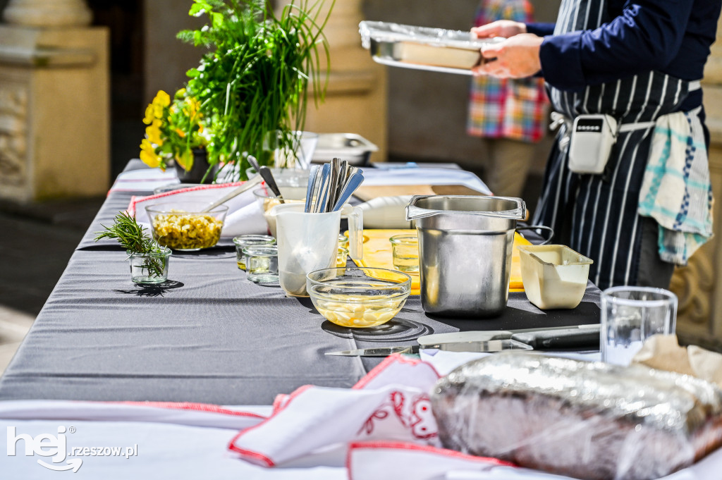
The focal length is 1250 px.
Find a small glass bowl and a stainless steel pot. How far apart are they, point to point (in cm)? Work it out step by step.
Small glass bowl: pixel (358, 294), depth ~ 197.2 cm
Stainless steel pot: pixel (465, 252), depth ~ 195.8 cm
Gap across the image ~ 18.1 cm
Depth gap = 197.2 - 195.8 = 1.4 cm
Distance = sqrt(gap across the image**2 + depth gap**2) = sqrt(18.1**2 + 1.4**2) = 18.2 cm
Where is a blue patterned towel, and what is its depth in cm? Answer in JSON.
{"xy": [678, 187], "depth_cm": 289.0}
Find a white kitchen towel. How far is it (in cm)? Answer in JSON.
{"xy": [346, 416], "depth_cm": 159.3}
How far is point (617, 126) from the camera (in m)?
2.955
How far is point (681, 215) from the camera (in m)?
2.909
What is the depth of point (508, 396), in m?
1.521
